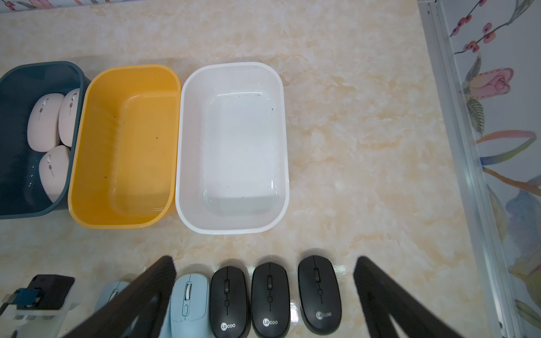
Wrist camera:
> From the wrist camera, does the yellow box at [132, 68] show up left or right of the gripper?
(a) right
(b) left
(b) left
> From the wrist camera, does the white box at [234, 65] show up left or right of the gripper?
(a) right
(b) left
(b) left
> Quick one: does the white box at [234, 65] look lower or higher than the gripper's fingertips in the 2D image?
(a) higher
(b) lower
(a) higher
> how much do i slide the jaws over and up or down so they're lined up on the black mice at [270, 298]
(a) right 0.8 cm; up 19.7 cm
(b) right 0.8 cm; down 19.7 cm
(b) right 0.8 cm; down 19.7 cm
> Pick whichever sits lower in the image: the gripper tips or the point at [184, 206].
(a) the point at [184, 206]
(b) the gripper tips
(b) the gripper tips
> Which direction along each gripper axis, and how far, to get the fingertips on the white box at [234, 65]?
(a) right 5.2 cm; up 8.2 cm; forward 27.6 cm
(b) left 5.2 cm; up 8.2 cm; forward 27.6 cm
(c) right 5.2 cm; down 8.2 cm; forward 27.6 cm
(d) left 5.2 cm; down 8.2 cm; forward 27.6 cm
(b) left 5.2 cm; up 8.2 cm; forward 27.6 cm
